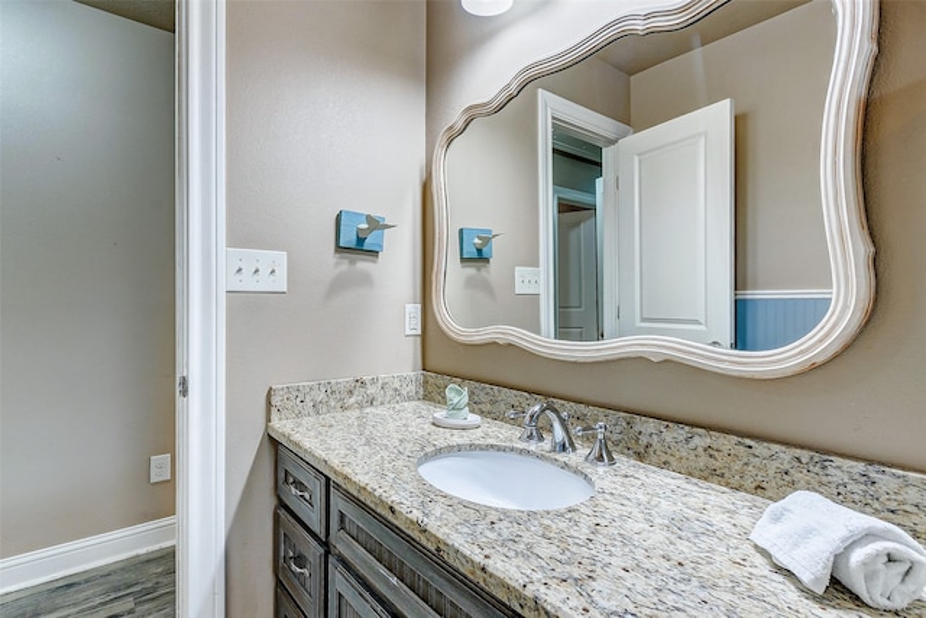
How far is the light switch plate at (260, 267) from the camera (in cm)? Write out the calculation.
Edge pixels: (225, 270), (287, 270)
True span ≈ 17.4 cm
Apparent span = 287 − 225 = 62 px
Focal length ≈ 450 px
Depth = focal length × true span / apparent span = 450 × 17.4 / 62 = 126.3 cm
